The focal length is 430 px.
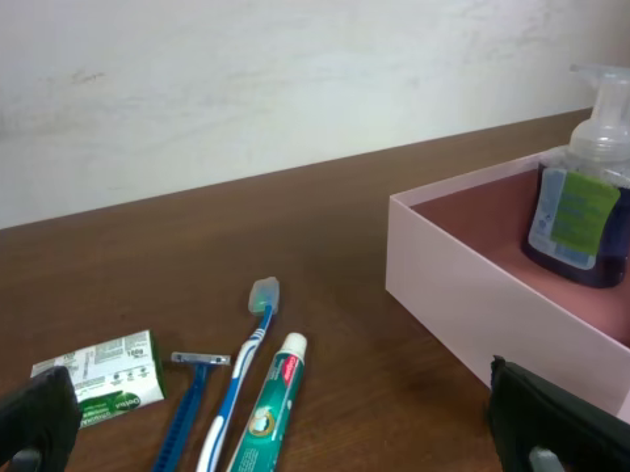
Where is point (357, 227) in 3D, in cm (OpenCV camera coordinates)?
(4.7, -1.0, 48.8)

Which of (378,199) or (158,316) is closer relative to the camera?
(158,316)

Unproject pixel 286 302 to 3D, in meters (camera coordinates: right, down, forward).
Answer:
(-0.026, 0.059, 0.383)

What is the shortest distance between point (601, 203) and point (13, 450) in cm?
38.6

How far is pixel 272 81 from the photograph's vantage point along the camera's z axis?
577 millimetres

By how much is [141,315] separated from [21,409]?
32.5 cm

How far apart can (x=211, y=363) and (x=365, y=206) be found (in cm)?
29.2

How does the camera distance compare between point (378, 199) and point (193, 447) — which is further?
point (378, 199)

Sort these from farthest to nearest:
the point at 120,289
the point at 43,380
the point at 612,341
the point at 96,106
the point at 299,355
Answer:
1. the point at 96,106
2. the point at 120,289
3. the point at 299,355
4. the point at 612,341
5. the point at 43,380

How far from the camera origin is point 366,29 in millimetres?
589

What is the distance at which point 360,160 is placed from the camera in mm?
657

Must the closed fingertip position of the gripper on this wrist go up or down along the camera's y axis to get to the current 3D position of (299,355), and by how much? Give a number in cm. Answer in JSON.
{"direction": "down", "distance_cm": 5.1}

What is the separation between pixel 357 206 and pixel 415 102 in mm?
242

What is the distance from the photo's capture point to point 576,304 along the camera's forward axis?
1.181 ft

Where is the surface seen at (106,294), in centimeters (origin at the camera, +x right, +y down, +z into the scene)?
(-20.5, 5.8, 40.6)

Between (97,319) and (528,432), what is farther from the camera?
(97,319)

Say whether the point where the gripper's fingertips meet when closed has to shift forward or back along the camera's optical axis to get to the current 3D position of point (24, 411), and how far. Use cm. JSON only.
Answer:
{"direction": "back", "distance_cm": 2.2}

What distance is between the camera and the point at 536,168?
15.36 inches

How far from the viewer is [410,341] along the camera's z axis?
0.335 metres

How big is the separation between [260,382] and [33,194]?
43.3cm

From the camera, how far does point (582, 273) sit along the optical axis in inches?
14.76

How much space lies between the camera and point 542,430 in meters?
0.079

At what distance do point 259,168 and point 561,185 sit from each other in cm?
39.6

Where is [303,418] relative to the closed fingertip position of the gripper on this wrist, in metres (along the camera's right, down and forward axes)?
(0.000, 0.086, 0.185)

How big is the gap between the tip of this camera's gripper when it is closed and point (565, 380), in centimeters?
19.8

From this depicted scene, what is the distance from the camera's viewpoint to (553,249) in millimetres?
386

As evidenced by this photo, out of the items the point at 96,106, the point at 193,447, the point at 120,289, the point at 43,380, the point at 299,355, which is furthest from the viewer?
the point at 96,106
